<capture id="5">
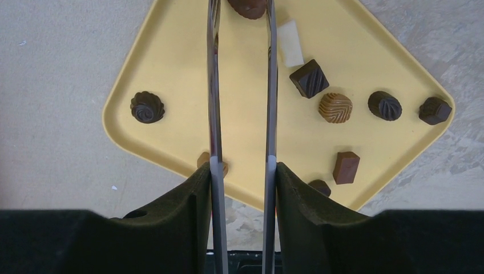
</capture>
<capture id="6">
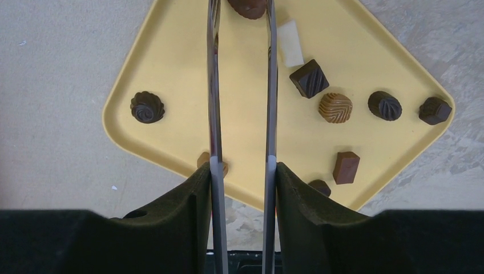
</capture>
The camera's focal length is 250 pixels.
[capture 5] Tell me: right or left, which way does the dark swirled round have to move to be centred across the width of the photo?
left
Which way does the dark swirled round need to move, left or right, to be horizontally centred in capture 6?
left
